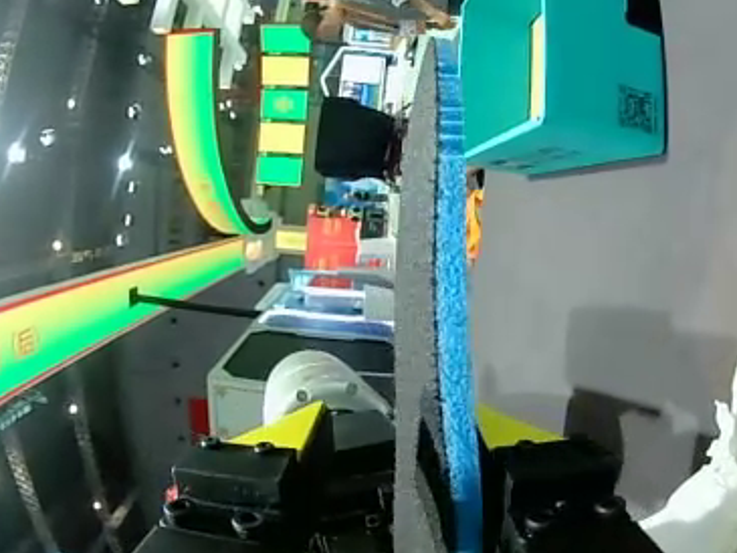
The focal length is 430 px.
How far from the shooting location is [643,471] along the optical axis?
316 mm

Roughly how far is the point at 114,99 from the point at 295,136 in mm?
3486

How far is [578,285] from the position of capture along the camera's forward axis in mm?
499

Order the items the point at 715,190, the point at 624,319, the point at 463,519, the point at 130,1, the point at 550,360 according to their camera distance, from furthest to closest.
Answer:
the point at 130,1 > the point at 550,360 > the point at 624,319 > the point at 715,190 > the point at 463,519

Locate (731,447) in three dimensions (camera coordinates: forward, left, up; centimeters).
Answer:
(14.2, -17.8, -8.9)

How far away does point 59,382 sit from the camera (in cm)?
507.5

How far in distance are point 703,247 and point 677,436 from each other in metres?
0.165

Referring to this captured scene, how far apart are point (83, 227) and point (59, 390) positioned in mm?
2575

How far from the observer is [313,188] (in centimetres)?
810.2

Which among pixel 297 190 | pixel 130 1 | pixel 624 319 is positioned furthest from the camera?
pixel 297 190

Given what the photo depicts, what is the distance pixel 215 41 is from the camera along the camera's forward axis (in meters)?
6.567

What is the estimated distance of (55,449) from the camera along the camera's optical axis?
4.851 m

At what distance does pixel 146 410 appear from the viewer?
23.446 ft

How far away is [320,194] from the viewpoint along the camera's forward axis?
8.116m

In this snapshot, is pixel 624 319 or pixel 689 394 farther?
pixel 624 319

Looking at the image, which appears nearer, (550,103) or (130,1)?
(550,103)

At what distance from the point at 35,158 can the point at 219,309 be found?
4.204 m

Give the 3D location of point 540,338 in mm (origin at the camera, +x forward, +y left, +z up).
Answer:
(598, -254, -94)

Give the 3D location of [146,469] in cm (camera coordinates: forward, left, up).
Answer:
(709.7, 444.5, -387.9)

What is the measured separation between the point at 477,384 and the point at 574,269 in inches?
17.40

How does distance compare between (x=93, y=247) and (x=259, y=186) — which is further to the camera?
(x=259, y=186)

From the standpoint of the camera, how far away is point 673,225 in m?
0.317

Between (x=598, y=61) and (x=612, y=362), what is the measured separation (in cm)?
30.8
